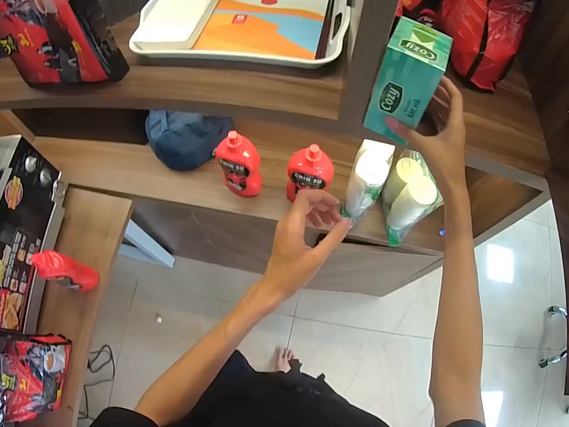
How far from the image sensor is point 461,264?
1.204 ft

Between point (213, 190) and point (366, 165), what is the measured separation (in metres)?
0.437

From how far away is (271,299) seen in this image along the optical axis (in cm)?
38.1

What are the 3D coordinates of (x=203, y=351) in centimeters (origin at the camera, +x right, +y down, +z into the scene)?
(-9.9, 16.9, 37.1)

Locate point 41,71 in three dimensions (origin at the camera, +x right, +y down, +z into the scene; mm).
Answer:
(-450, -277, 451)

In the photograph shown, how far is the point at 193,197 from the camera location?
885 mm

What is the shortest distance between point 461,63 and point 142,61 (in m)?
0.538

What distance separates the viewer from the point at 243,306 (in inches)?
15.23

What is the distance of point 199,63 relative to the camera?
0.486 m

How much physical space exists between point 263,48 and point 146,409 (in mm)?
557

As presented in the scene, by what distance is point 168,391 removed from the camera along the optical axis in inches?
13.28

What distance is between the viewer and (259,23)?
0.528m

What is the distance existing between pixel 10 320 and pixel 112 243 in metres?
0.369

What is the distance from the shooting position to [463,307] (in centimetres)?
35.3

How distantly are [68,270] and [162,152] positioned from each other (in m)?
0.383

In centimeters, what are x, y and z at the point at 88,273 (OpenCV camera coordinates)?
(-48.7, 14.3, 70.5)

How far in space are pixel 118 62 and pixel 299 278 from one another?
449 mm

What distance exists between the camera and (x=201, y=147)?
2.808 ft
